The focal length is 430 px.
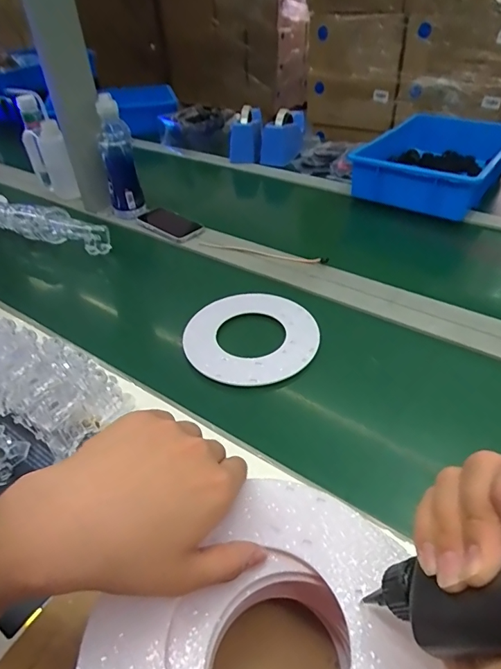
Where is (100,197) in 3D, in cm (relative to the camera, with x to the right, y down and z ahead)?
(-37.1, -33.8, 106.4)

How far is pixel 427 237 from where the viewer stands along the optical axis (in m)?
1.00

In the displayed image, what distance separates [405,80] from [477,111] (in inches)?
12.16

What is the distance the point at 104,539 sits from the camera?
0.20 metres

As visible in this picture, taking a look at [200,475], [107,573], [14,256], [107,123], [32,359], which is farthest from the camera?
[14,256]

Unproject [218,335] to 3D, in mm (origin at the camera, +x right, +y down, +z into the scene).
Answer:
(-47, 2, 638)

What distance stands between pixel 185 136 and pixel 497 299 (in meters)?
0.95

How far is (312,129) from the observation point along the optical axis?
2.14 metres

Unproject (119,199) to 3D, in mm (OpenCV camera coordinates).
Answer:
(-282, -291, 929)

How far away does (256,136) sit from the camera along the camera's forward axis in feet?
3.80

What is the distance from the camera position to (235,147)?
3.800 ft

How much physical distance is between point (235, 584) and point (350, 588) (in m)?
0.07

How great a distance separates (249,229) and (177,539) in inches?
45.94

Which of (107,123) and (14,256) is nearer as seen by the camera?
(107,123)

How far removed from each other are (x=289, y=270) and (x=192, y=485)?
589 mm

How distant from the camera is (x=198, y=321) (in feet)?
2.17

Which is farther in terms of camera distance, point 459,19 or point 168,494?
point 459,19

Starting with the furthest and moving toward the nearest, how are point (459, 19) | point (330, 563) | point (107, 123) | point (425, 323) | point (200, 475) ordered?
point (459, 19), point (107, 123), point (425, 323), point (330, 563), point (200, 475)

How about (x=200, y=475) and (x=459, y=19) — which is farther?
(x=459, y=19)

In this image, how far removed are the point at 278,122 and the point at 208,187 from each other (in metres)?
0.26

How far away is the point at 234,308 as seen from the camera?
676mm

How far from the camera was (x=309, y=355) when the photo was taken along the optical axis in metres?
0.59

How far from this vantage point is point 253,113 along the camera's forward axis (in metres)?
1.19
